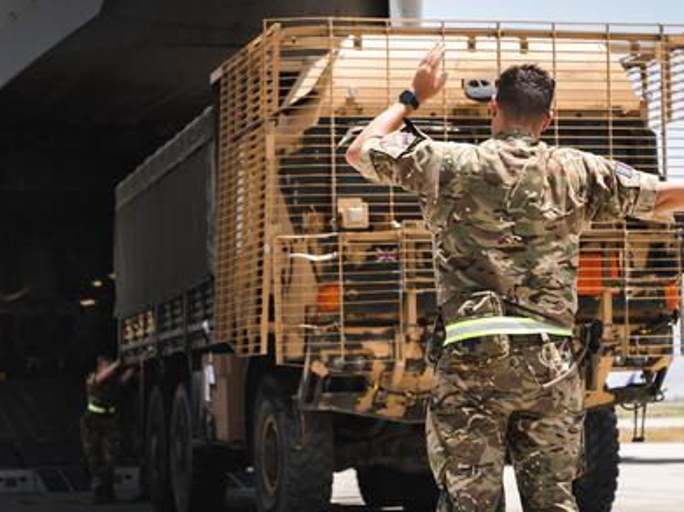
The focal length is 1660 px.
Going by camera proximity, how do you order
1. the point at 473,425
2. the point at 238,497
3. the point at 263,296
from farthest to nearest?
the point at 238,497 > the point at 263,296 > the point at 473,425

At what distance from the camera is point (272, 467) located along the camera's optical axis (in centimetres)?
1135

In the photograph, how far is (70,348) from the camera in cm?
2036

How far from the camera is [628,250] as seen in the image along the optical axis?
10.8 meters

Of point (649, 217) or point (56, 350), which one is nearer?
point (649, 217)

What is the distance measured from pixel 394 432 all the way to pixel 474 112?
2257 mm

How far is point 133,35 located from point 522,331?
417 inches

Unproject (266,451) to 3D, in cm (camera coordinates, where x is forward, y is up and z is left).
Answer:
(1144, -135, 52)

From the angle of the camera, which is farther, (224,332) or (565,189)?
(224,332)

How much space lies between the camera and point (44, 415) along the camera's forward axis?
1925cm

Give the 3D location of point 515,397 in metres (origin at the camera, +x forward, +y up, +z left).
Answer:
(4.71, -0.40, -0.49)

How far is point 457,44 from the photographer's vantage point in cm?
1103

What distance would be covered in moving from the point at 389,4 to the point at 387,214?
177 inches

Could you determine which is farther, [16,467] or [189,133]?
[16,467]

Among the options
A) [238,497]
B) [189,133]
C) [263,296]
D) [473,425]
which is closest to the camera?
[473,425]

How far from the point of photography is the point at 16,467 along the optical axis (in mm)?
18262

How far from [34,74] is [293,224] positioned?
601 centimetres

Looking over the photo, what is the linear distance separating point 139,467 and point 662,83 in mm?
7885

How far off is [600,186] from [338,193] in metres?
5.76

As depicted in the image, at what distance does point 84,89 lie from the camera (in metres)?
16.7

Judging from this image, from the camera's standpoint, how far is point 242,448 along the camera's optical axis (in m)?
12.2

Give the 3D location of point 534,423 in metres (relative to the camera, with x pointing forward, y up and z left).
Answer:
(4.81, -0.49, -0.56)

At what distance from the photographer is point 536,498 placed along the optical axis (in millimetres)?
4789
